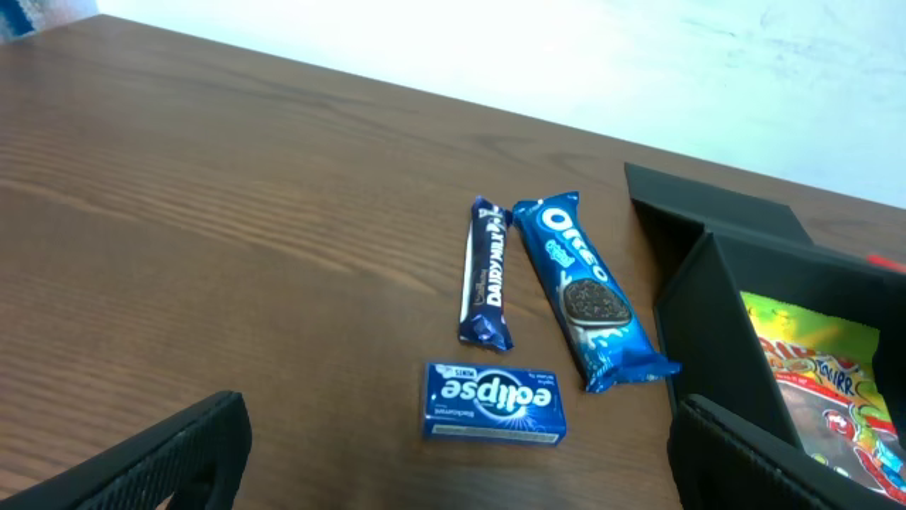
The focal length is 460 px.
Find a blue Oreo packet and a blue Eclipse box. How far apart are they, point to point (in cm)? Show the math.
Blue Oreo packet: at (617, 359), depth ≈ 27.0 cm
Blue Eclipse box: at (496, 404), depth ≈ 24.6 cm
Difference across the image ≈ 7.6 cm
Depth difference = 27.0 - 24.6 = 2.4 cm
Straight-line distance = √(difference across the image² + depth difference²) = √(7.6² + 2.4²) = 8.0 cm
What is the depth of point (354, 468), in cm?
22.9
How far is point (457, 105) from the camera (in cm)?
58.3
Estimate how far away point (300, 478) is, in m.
0.221
